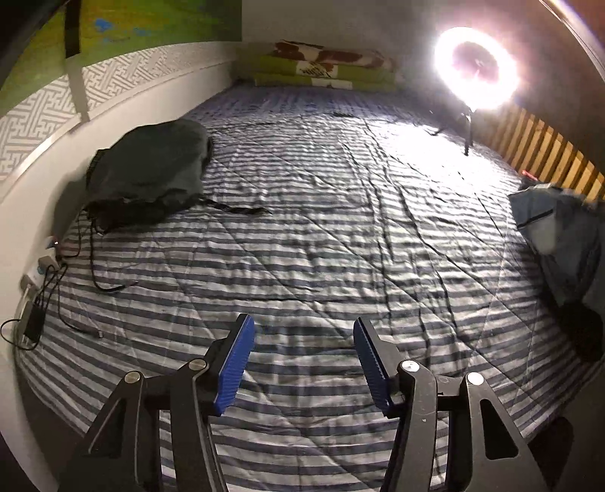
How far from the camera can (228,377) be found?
0.074m

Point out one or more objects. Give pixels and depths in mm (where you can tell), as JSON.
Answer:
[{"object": "ring light", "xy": [476, 68]}, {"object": "bag", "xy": [147, 174], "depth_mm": 319}, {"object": "bed", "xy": [321, 227], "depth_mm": 341}]

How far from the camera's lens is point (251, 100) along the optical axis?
34.39 inches

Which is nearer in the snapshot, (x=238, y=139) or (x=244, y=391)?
(x=244, y=391)

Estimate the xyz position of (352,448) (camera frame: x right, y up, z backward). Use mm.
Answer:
(46, -181, -162)

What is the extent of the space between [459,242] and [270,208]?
1.052ft

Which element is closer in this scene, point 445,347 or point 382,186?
point 445,347

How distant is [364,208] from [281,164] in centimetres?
20.1

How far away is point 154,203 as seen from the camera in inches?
12.05

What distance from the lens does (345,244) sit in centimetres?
32.0

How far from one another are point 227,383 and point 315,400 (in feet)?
0.522

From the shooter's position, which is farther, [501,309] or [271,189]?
[271,189]

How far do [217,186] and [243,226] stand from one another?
0.428ft

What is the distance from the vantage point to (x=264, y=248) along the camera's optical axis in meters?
0.312

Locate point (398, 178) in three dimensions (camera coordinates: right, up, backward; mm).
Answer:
(194, 163, -431)

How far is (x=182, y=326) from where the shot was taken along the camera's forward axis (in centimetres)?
23.7

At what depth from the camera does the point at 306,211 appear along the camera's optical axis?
0.360 meters

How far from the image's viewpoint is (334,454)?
6.23 inches
